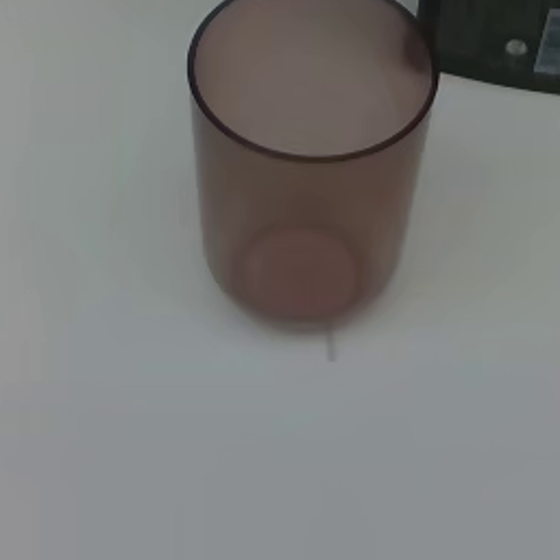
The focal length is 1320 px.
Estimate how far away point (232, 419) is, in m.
0.40
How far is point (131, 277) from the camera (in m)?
0.43
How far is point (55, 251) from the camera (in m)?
0.43
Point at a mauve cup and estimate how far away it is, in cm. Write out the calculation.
Pixel: (312, 72)
Edge pixels: (197, 152), (419, 152)
Span in pixels = 419 - 197 = 222 px
Actual span ≈ 6.1 cm
Depth = focal length × actual span / span in pixels = 1320 × 6.1 / 222 = 36.3 cm
